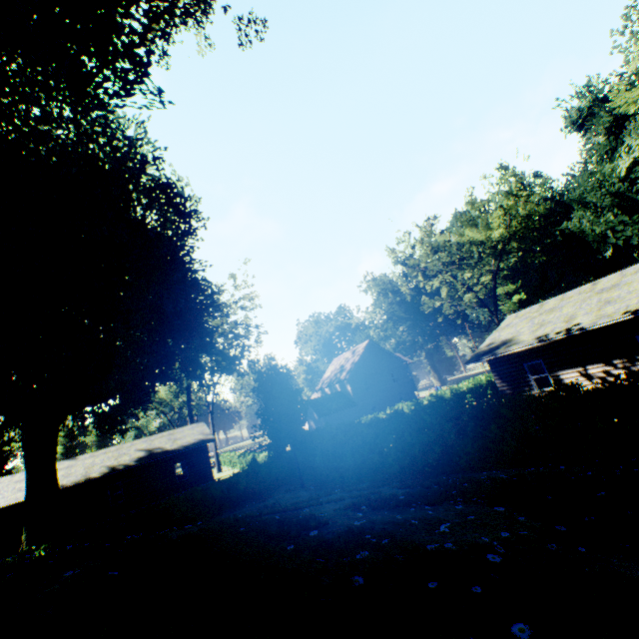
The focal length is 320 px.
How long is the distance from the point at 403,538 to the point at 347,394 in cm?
4132

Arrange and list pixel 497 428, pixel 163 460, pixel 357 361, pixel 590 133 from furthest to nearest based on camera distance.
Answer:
pixel 590 133 → pixel 357 361 → pixel 163 460 → pixel 497 428

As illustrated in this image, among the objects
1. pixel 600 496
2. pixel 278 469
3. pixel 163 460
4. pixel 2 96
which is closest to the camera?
pixel 600 496

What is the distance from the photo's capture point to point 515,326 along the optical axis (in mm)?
19875

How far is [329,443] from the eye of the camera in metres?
18.4

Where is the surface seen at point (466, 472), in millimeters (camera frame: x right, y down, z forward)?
(4548, 4733, 9867)

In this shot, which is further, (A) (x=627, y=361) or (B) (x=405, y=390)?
(B) (x=405, y=390)

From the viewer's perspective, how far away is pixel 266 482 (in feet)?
75.0

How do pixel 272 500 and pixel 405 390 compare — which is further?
pixel 405 390

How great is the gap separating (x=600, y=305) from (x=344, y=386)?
31.6 meters

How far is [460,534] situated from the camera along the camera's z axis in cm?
276

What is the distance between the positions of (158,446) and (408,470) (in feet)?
83.3

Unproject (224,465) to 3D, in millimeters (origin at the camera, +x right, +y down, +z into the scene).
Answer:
(-15099, 23162, 50594)

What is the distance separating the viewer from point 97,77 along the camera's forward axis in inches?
470

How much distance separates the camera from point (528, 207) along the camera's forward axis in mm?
32656

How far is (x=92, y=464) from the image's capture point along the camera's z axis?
27.6 meters

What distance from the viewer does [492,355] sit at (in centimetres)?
1781

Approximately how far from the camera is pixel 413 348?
262 feet

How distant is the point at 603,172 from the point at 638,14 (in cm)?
1636

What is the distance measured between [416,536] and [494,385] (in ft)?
127

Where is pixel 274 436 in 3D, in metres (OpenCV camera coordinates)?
(-2.91, 7.50, 20.44)

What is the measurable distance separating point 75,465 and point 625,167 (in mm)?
67848

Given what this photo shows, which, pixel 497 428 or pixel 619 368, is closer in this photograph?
pixel 497 428
